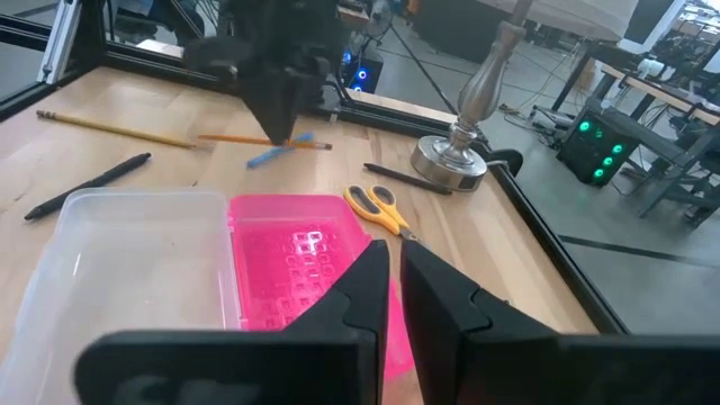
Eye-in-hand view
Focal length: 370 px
**Question:** If the camera were rotated 180 degrees about its viewing axis, would the black pen at (51, 206) appear to the left of the gripper?
**Answer:** No.

**Question:** In an unaltered print of this photo, which half, right or left, should you tell a friend to check for the black pen at (51, 206)?
**Answer:** Left.

